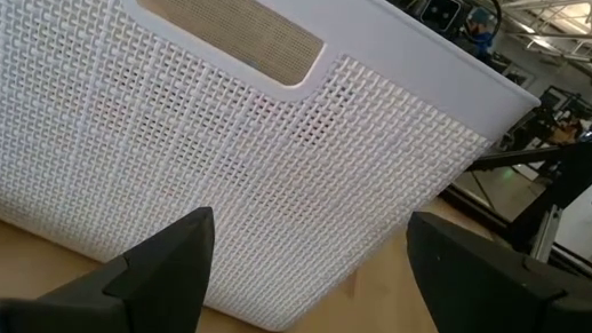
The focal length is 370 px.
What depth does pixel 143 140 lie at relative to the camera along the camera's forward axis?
17.0 cm

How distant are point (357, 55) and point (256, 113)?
0.160 feet

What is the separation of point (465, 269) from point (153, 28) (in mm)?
138

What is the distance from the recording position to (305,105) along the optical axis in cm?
15.8

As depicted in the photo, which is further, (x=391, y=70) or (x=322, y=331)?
(x=322, y=331)

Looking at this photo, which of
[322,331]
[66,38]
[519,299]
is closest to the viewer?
[519,299]

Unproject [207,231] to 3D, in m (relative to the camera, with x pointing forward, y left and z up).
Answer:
(0.097, 0.024, -0.017)

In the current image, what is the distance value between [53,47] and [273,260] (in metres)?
0.15

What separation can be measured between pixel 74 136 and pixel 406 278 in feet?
1.00

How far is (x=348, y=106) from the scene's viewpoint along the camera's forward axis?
15.8cm

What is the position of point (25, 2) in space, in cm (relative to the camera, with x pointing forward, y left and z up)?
(14.0, 10.8, 6.6)

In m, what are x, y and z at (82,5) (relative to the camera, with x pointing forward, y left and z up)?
(0.141, 0.085, 0.064)

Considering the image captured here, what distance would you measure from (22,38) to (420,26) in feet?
0.53

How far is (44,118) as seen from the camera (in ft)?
0.55

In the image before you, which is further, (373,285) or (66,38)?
(373,285)

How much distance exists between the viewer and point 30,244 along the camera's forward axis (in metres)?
0.20

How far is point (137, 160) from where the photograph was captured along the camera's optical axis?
0.18 m

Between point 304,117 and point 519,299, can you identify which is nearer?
point 519,299

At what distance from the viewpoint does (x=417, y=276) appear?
0.10 meters

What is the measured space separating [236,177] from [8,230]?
0.462 feet

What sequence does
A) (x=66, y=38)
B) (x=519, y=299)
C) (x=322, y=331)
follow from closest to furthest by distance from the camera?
1. (x=519, y=299)
2. (x=66, y=38)
3. (x=322, y=331)

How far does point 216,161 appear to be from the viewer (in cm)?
17.5

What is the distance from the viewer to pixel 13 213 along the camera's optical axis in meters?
0.20
